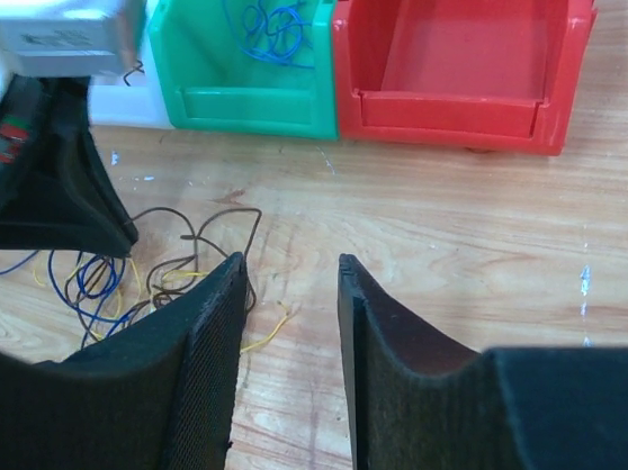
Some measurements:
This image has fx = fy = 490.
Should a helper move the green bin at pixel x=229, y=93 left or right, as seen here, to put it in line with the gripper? right
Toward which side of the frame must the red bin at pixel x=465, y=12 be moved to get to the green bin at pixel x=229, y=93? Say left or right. left
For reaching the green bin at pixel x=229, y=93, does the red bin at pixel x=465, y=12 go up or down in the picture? down
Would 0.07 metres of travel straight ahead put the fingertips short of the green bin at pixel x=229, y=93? yep
